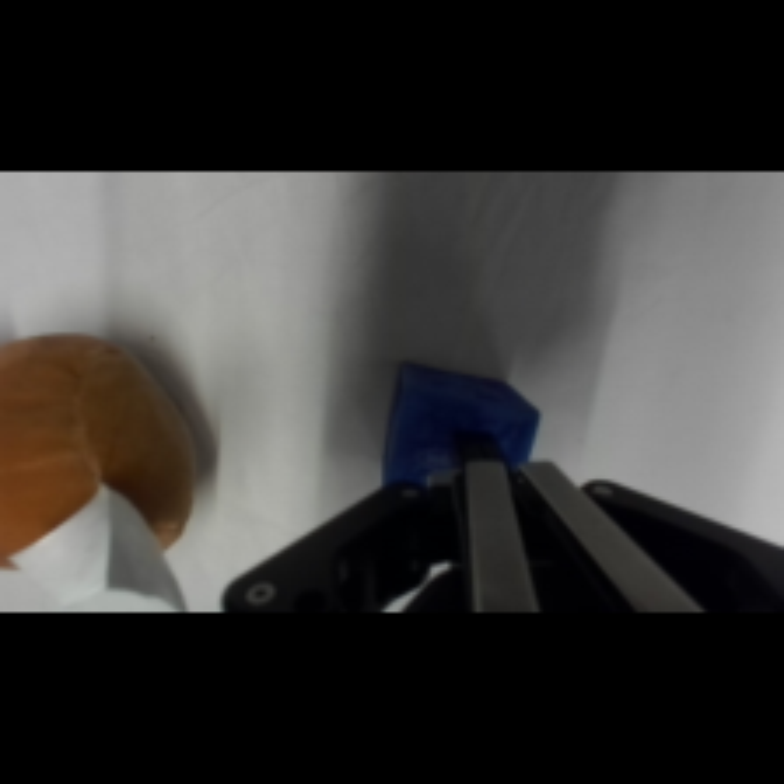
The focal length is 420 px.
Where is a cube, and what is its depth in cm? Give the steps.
Position in the image: (453, 418)
Edge pixels: (389, 424), (532, 437)
Size in pixels = √((532 - 389)² + (437 - 424)²) = 144 px
Actual size ≈ 5.5 cm
Depth = focal length · actual size / size in pixels = 420 · 5.5 / 144 = 16.0 cm
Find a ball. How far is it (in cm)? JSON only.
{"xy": [89, 428], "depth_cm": 15.2}
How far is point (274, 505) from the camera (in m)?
0.225
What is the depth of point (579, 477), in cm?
22.4
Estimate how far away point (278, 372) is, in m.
0.210
